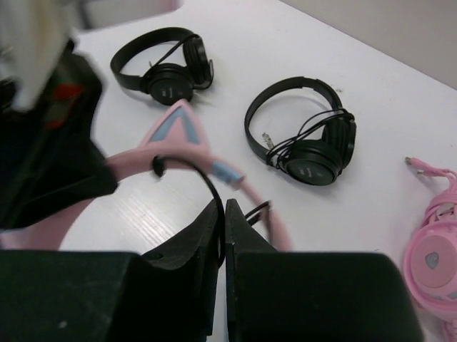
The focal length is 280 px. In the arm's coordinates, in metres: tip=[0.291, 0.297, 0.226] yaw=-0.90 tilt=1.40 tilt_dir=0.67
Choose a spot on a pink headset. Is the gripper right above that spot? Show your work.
Pink headset: pixel (178, 135)
Going straight down, the gripper lands at: (225, 274)
Offset right in the picture ≈ -0.036 m
Offset up in the picture ≈ 0.068 m
Picture right, in the arm's axes = (cos(yaw), sin(yaw)) = (cos(-0.90), sin(-0.90)) = (0.622, -0.783)
Picture up, in the arm's axes = (-sin(yaw), cos(yaw)) = (0.783, 0.622)
Move = offset right × picture right + offset up × picture up = -0.036 × (0.622, -0.783) + 0.068 × (0.783, 0.622) = (0.031, 0.070) m
New position = tip + move = (0.291, 0.297) + (0.031, 0.070) = (0.322, 0.367) m
Length of the move = √(0.031² + 0.070²) = 0.077 m
Lined up (within 0.02 m)? 0.077 ≥ 0.02, so no
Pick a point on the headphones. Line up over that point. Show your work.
Headphones: pixel (170, 82)
Going straight down, the gripper lands at: (225, 274)
Offset right in the picture ≈ -0.085 m
Offset up in the picture ≈ 0.249 m
Picture right, in the arm's axes = (cos(yaw), sin(yaw)) = (cos(-0.90), sin(-0.90)) = (0.622, -0.783)
Picture up, in the arm's axes = (-sin(yaw), cos(yaw)) = (0.783, 0.622)
Move = offset right × picture right + offset up × picture up = -0.085 × (0.622, -0.783) + 0.249 × (0.783, 0.622) = (0.142, 0.221) m
New position = tip + move = (0.291, 0.297) + (0.142, 0.221) = (0.433, 0.518) m
Length of the move = √(0.142² + 0.221²) = 0.263 m
Lined up before the move (within 0.02 m)? 0.263 ≥ 0.02, so no
